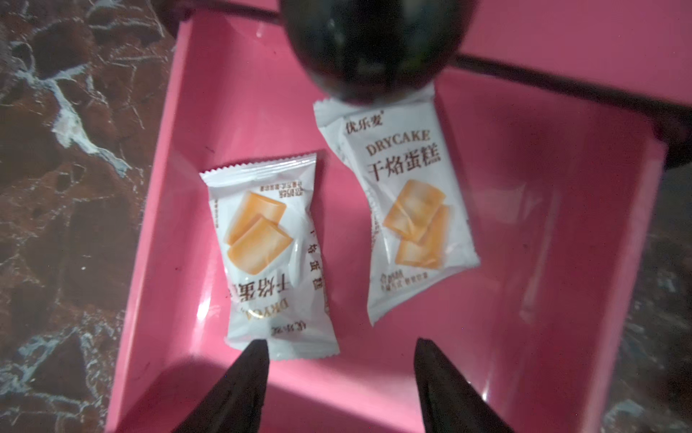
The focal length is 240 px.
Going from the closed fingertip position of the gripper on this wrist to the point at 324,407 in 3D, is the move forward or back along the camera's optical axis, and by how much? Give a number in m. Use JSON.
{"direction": "forward", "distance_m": 0.026}

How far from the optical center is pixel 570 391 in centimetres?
8.7

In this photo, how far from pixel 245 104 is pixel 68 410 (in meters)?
0.205

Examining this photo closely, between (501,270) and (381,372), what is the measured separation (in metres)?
0.073

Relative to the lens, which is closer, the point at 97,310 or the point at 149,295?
the point at 149,295

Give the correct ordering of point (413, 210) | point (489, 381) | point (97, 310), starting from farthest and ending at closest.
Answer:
point (97, 310) → point (489, 381) → point (413, 210)

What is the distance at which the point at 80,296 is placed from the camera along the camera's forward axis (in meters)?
0.153

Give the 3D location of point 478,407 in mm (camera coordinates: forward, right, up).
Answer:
(62, 35, -46)

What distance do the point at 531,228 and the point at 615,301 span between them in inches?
1.52

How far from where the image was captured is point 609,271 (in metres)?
0.085

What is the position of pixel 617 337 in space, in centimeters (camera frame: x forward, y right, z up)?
(7.9, 9.0, -3.8)

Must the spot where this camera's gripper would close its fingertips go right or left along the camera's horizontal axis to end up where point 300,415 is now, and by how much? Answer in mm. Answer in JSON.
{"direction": "left", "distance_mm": 20}

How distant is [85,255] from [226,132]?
0.124 m

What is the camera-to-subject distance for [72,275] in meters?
0.154

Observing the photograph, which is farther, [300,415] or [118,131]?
[118,131]

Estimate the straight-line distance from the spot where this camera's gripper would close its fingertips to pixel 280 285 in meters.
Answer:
0.035

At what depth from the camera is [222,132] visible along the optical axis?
4.91 inches

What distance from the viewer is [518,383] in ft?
0.348

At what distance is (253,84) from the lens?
0.128 meters

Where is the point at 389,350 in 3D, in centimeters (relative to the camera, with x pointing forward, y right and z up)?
(12.0, 2.5, -6.3)

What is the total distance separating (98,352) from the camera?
0.149m

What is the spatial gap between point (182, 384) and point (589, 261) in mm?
191

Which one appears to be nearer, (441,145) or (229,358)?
(441,145)

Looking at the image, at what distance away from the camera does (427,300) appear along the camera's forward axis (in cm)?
11.9

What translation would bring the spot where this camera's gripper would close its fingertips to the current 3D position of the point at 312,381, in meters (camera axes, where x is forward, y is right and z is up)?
(0.028, -0.015, -0.029)

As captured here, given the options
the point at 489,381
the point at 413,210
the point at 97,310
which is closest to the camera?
the point at 413,210

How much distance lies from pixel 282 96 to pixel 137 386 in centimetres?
14.6
